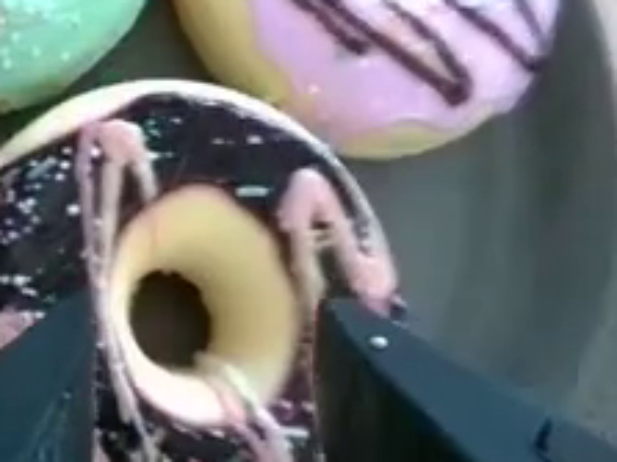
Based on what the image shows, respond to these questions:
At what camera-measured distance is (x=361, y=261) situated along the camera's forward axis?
15.6 centimetres

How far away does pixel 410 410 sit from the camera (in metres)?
0.079

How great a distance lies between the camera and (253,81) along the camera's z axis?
16.6 centimetres

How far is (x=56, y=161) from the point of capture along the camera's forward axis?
134mm

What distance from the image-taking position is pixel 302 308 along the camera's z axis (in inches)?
5.93

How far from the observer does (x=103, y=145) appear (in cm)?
13.7

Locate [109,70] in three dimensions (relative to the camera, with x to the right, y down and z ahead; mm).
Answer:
(-39, -31, 170)

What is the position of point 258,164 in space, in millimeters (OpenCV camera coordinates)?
(-9, -11, 150)

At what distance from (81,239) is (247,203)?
0.029m

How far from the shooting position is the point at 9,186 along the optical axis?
0.131 metres

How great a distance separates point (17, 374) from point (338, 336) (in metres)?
0.034

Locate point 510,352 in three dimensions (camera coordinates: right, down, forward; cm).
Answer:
(3.9, 2.5, 19.8)

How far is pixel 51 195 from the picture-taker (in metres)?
0.132

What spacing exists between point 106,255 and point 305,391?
49 millimetres

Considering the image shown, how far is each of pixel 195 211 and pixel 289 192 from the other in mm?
17

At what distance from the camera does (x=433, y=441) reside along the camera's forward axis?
0.075 m

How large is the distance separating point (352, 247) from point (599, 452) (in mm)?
83

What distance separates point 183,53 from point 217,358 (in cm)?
6.4
